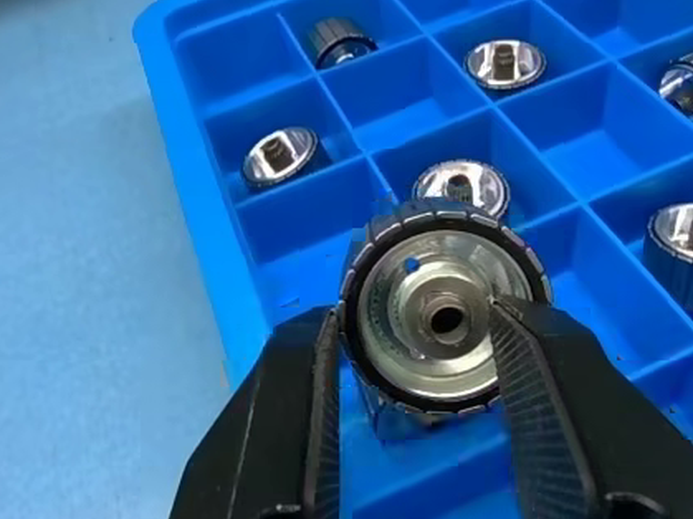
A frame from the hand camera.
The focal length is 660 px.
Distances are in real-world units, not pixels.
How far is point (111, 488) from point (200, 119)? Use a full sentence.
A string stretched from point (111, 488) to point (200, 119) would measure 130 mm.
From where this photo was taken, how far away is point (290, 430)? Tell me briefly.
The range from the camera to point (290, 430) is 70 mm.
How do point (442, 159) and point (356, 288) compare, which is closer to the camera? Use a full sentence.
Of the two, point (442, 159) and point (356, 288), the one nearest the camera is point (356, 288).
320 mm — is point (200, 119) closer than that to the camera? Write 1 for yes and 0 for no.
1
